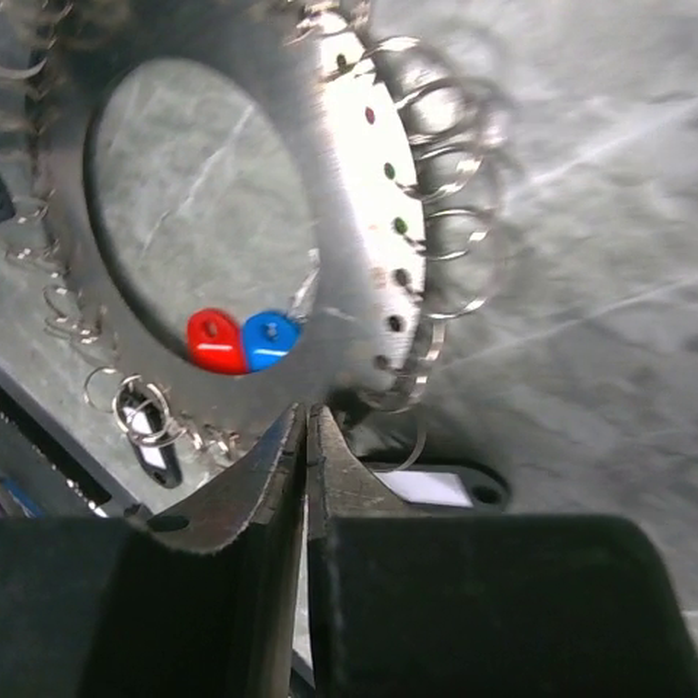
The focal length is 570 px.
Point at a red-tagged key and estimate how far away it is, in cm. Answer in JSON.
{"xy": [214, 335], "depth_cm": 17.5}
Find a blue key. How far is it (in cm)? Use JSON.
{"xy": [268, 335], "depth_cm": 16.5}
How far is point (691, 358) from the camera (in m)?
0.108
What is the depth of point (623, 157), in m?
0.099
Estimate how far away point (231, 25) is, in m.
0.126
